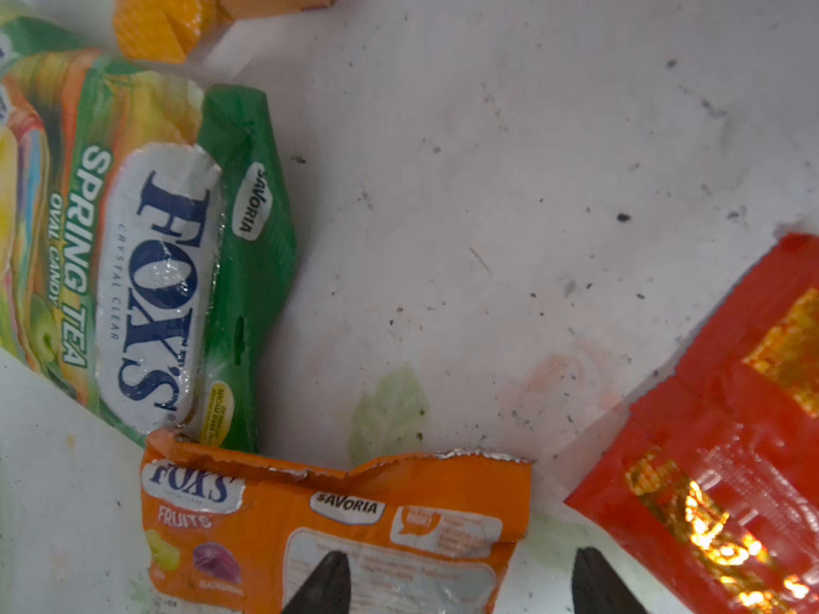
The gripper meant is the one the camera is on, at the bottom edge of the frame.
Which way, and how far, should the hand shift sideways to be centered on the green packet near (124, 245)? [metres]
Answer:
0.105 metres left.
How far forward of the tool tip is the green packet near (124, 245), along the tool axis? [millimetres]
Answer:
67 millimetres.
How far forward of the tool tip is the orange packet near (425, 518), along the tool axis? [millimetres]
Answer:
17 millimetres.
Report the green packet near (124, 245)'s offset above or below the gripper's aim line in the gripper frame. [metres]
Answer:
0.056 metres up.
